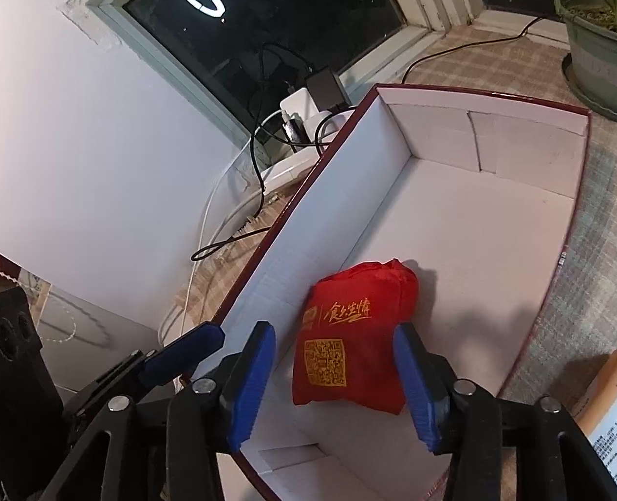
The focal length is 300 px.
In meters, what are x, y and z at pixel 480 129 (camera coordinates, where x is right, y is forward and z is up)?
(0.138, 0.201, 0.100)

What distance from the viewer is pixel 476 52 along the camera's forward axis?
323mm

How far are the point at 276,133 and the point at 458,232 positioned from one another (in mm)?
260

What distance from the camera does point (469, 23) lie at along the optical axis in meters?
0.36

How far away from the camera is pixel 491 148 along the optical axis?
21.2cm

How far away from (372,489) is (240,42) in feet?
1.66

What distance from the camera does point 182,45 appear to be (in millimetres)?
286

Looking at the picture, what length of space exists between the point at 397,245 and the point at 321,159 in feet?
0.35

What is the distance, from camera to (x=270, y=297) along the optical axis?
9.49 inches

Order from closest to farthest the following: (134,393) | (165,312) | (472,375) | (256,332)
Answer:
(256,332), (134,393), (472,375), (165,312)

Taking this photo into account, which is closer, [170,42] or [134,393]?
[134,393]

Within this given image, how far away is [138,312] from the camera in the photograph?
15.63 inches

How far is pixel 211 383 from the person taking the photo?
80mm

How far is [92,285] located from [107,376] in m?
0.25

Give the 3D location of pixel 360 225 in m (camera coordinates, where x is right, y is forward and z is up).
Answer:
(0.050, 0.288, 0.024)

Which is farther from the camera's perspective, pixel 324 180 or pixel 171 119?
pixel 171 119

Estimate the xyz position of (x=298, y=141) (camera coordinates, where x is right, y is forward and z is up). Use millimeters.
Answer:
(-13, 342, 129)

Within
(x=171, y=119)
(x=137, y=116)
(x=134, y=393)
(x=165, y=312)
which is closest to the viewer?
(x=134, y=393)

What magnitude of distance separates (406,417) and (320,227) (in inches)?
6.64

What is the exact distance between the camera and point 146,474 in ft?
0.18

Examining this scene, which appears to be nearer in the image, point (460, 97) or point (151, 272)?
point (460, 97)

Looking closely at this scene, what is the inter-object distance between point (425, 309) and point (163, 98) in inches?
13.26

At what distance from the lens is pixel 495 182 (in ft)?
0.77
